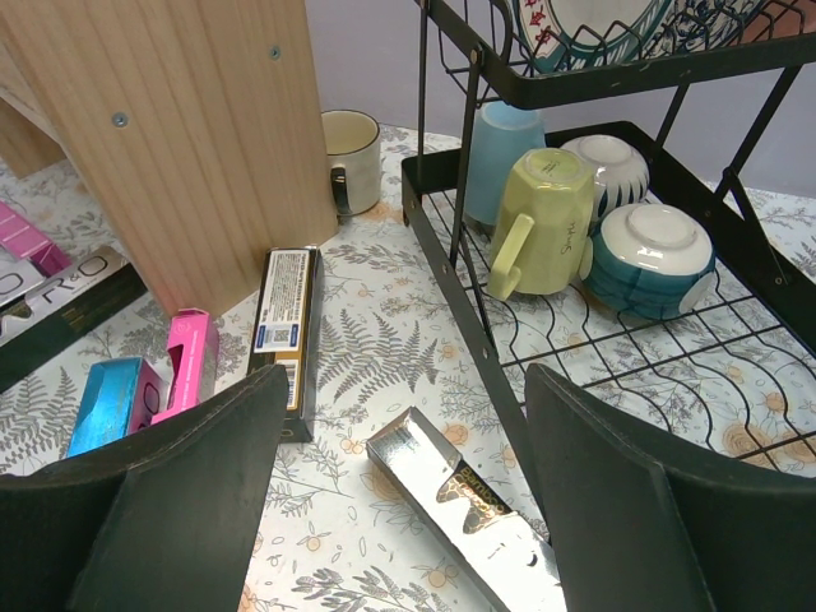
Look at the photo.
Coming at the white mug @ column 352, row 133 from the side opposite the gripper: is that from the right or left in the image?
left

In the camera view, does sliding the yellow-green mug @ column 539, row 241 toward the white mug @ column 352, row 133 mean moving it left or right?
left

Which direction of camera yaw, right or left, would take the yellow-green mug @ column 539, row 241 farther from the middle of the image?
left

